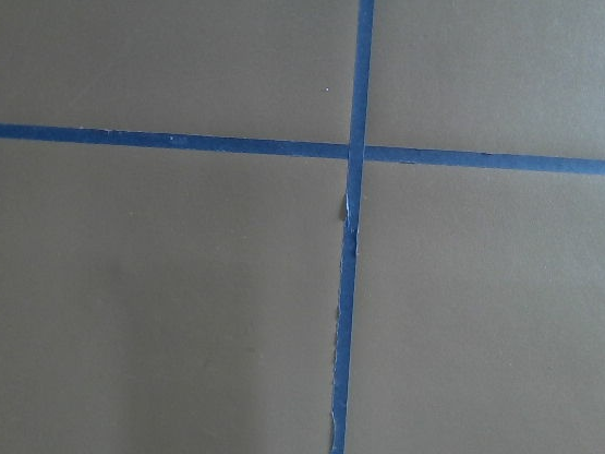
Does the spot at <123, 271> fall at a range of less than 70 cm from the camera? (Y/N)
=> Y
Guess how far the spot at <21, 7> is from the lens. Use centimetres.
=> 33.4 cm
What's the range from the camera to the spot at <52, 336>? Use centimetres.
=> 33.6 cm
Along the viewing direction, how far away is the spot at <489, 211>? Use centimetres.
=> 32.9 cm
